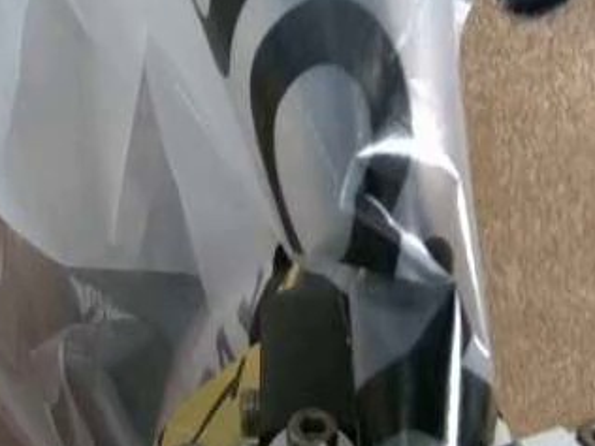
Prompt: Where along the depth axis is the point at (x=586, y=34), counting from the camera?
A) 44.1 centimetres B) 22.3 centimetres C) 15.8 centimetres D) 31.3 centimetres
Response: A

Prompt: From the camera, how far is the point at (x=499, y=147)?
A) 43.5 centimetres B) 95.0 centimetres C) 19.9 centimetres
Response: A

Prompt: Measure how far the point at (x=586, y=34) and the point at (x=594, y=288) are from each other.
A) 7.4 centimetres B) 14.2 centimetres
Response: B

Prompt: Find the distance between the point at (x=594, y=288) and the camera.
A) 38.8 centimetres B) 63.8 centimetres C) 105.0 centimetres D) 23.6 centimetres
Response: A

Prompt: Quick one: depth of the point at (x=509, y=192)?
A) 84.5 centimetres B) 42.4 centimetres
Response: B

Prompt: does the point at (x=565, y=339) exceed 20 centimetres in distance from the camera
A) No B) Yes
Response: B

